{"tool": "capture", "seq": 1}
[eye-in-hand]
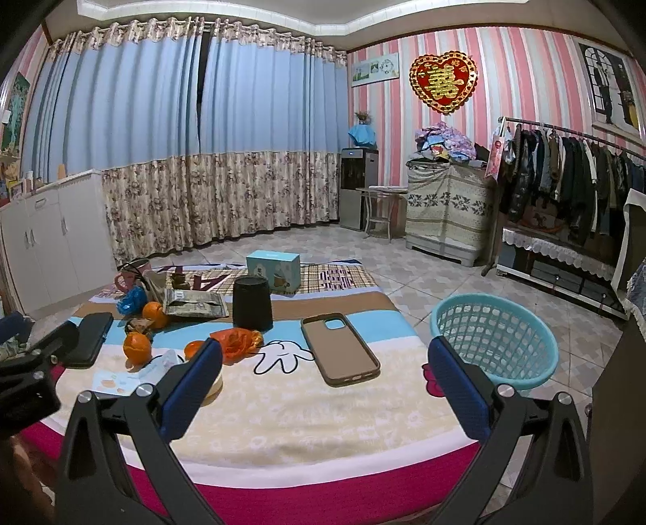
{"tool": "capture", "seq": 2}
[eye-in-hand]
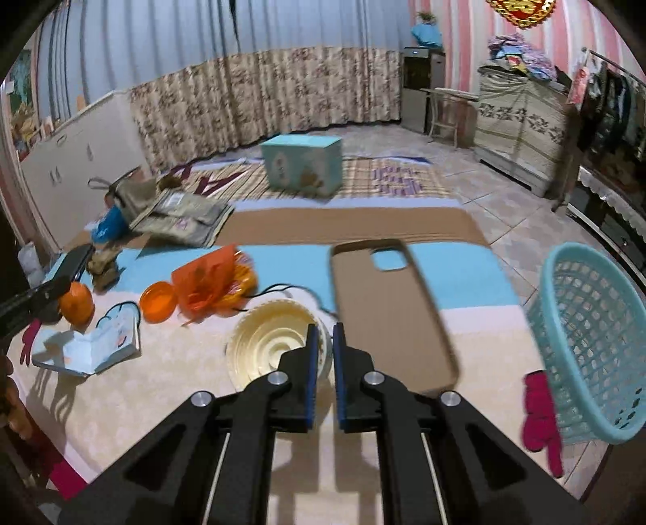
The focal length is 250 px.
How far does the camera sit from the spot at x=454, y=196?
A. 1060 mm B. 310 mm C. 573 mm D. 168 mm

B. 310 mm

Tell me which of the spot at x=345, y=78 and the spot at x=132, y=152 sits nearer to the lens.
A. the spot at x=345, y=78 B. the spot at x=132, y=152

B. the spot at x=132, y=152

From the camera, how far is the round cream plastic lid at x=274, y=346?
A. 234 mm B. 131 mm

B. 131 mm

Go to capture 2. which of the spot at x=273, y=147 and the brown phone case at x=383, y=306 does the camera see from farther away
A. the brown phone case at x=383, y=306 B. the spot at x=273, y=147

B. the spot at x=273, y=147

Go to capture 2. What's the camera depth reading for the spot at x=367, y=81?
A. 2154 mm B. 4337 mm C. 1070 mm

A. 2154 mm

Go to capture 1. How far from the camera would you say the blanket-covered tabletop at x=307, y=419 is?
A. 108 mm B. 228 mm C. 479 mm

B. 228 mm

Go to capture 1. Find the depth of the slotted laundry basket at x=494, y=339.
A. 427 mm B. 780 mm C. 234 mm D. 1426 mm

A. 427 mm

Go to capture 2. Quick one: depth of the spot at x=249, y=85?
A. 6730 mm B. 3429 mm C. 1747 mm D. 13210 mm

C. 1747 mm

